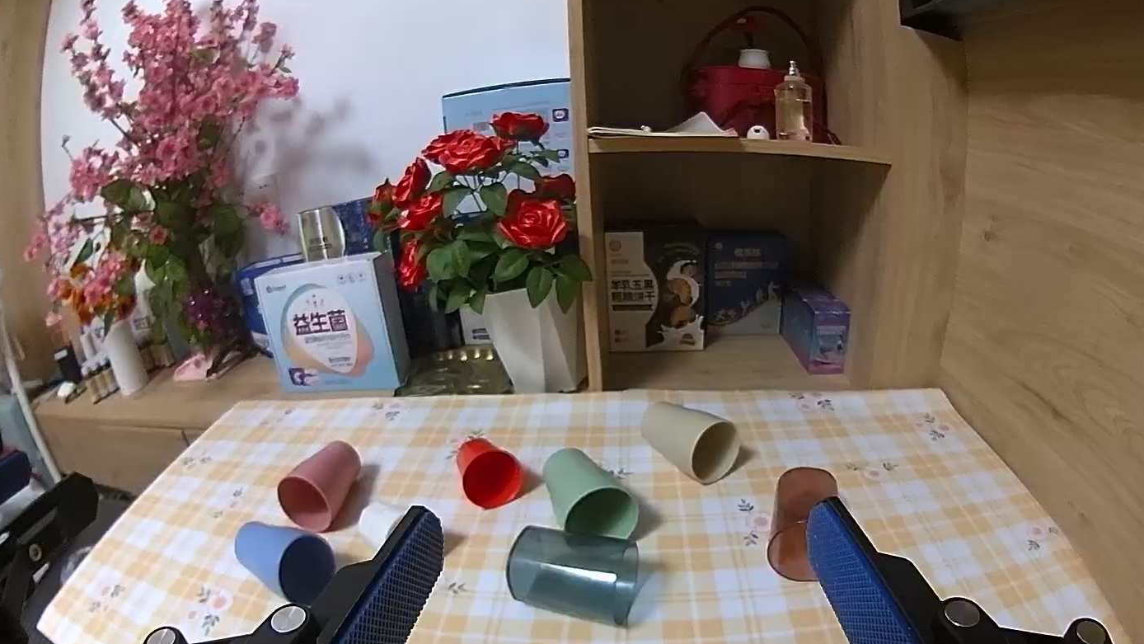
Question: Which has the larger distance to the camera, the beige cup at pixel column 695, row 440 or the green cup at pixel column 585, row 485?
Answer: the beige cup

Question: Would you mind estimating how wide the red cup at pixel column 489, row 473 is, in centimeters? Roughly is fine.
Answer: 6 cm

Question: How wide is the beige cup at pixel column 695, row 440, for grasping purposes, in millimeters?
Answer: 63 mm

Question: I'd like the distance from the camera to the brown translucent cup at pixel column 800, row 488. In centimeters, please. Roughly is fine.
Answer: 42 cm

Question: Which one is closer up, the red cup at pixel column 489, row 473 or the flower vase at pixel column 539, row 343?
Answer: the red cup

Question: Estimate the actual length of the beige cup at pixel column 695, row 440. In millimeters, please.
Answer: 113 mm

